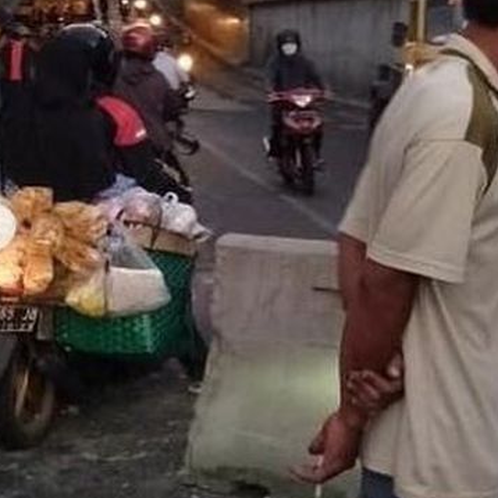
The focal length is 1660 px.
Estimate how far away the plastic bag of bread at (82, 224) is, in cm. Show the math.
Edges: (59, 221), (109, 221)
Physical size ~ 19.5 cm
Apparent size = 109 - 59 = 50 px
Distance = focal length * physical size / apparent size = 1660 * 19.5 / 50 = 647.4 cm
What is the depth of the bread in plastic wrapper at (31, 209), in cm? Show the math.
Edges: (9, 202), (53, 202)
Physical size ~ 17.2 cm
Apparent size = 53 - 9 = 44 px
Distance = focal length * physical size / apparent size = 1660 * 17.2 / 44 = 648.9 cm
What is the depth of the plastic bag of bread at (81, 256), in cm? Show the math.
Edges: (55, 255), (102, 255)
Physical size ~ 18.3 cm
Apparent size = 102 - 55 = 47 px
Distance = focal length * physical size / apparent size = 1660 * 18.3 / 47 = 646.3 cm
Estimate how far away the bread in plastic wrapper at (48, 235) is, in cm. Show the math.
Edges: (50, 212), (50, 254)
Physical size ~ 16.3 cm
Apparent size = 254 - 212 = 42 px
Distance = focal length * physical size / apparent size = 1660 * 16.3 / 42 = 644.2 cm
